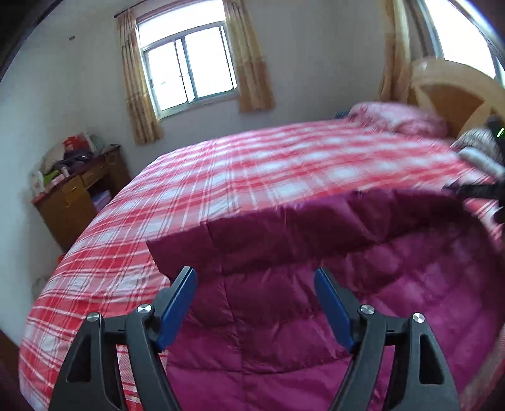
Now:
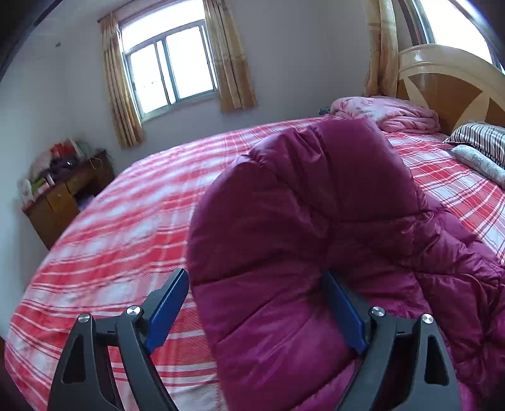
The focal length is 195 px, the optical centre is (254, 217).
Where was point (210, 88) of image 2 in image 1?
[230, 88]
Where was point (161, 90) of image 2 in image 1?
[180, 88]
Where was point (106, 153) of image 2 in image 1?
[120, 148]
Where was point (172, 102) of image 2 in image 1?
[191, 100]
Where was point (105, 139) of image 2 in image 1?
[120, 135]
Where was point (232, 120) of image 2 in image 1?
[251, 120]
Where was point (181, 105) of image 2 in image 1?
[199, 103]
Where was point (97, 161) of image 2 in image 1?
[112, 156]
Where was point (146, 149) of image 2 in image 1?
[163, 146]
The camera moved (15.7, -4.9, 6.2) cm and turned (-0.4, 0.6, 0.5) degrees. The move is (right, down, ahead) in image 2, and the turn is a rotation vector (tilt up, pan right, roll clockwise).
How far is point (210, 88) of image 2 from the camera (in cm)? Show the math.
Match in image 1: (230, 88)
Lens distortion: too large to triangulate
Estimated depth: about 168.7 cm
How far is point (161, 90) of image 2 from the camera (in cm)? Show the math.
Match in image 1: (180, 88)
Lens distortion: too large to triangulate
Estimated depth: about 161.7 cm
